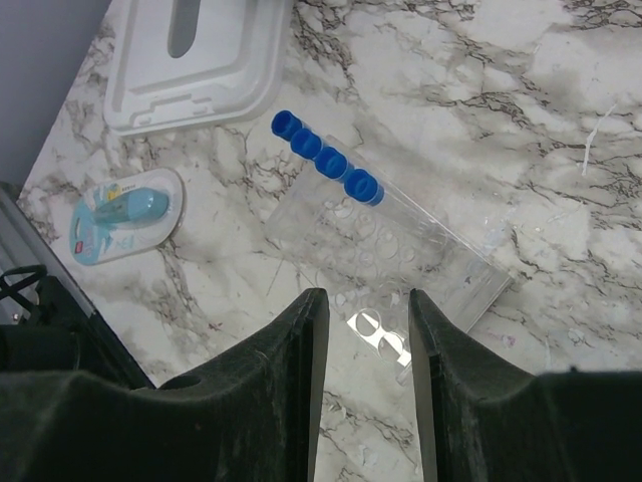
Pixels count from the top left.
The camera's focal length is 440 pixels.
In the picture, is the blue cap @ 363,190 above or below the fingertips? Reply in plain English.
In the picture, the blue cap @ 363,190 is above the fingertips.
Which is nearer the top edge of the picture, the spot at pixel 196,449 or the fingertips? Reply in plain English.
The fingertips are nearer the top of the picture than the spot at pixel 196,449.
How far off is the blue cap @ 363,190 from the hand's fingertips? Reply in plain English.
The gap from the gripper tips to the blue cap @ 363,190 is around 5.6 cm.
